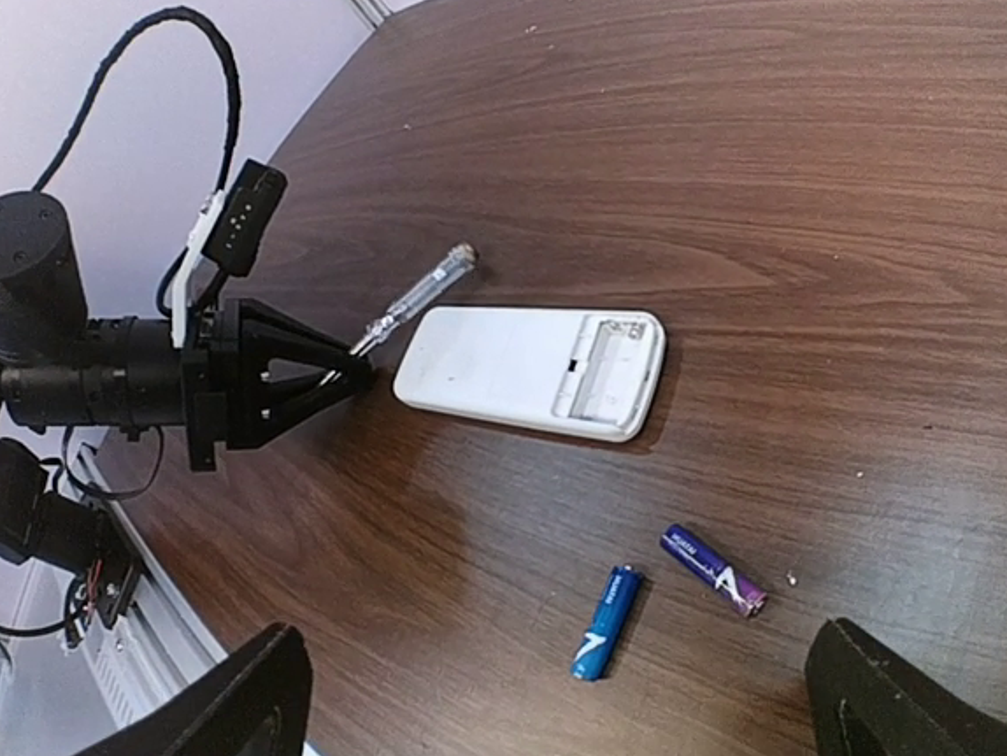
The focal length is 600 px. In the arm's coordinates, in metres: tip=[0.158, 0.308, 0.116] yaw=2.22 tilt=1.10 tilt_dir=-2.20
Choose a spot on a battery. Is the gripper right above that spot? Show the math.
Battery: pixel (621, 588)
Going straight down, the gripper lands at: (724, 677)
Offset right in the image ≈ -0.031 m
Offset up in the image ≈ 0.035 m
Image right, in the arm's axes = (cos(yaw), sin(yaw)) = (cos(2.22), sin(2.22)) = (-0.605, 0.797)
Image up, in the arm's axes = (-sin(yaw), cos(yaw)) = (-0.797, -0.605)
Move = offset right * image right + offset up * image up = -0.031 * (-0.605, 0.797) + 0.035 * (-0.797, -0.605) = (-0.009, -0.046) m
Goal = tip + move = (0.158, 0.308) + (-0.009, -0.046) = (0.149, 0.262) m
Length of the move = sqrt((-0.009)^2 + (-0.046)^2) = 0.047 m
Lined up (within 0.02 m)? 0.047 >= 0.02, so no
